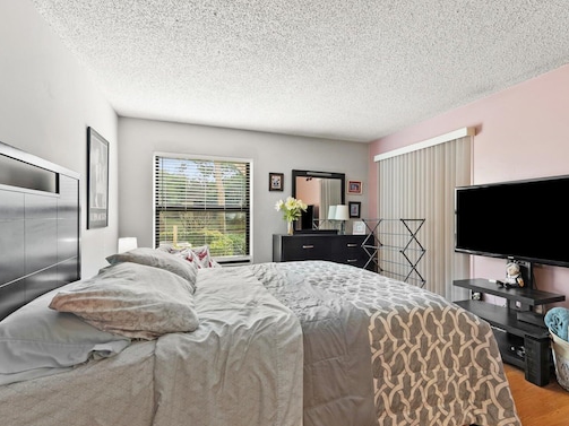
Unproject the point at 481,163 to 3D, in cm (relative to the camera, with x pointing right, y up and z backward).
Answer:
(210, 53, -309)

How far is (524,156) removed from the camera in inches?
106

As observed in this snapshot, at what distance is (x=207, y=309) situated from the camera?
157 cm

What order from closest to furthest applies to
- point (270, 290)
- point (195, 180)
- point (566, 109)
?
point (270, 290), point (566, 109), point (195, 180)

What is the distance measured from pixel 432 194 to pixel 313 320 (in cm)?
299

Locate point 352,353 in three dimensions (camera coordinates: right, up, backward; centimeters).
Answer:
(31, -63, -134)

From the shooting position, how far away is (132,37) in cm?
220

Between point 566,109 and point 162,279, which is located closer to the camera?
point 162,279

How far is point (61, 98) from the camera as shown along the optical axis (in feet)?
7.32

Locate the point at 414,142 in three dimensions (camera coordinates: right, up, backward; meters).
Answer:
(1.79, 0.95, -4.03)

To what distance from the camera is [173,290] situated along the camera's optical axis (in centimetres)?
157

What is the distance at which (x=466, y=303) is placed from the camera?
2940mm

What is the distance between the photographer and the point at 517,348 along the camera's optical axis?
2332mm

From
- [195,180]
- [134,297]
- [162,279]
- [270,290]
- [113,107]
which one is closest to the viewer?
[134,297]

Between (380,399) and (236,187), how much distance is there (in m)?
3.49

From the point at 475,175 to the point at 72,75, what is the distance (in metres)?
3.79

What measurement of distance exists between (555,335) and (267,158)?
3.68m

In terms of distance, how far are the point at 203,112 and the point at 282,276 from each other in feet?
7.71

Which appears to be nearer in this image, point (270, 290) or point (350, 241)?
point (270, 290)

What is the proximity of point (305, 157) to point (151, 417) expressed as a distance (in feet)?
13.3

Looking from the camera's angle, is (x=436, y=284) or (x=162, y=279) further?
(x=436, y=284)

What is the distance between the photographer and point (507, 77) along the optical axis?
262cm

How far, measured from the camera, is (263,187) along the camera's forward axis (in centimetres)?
449
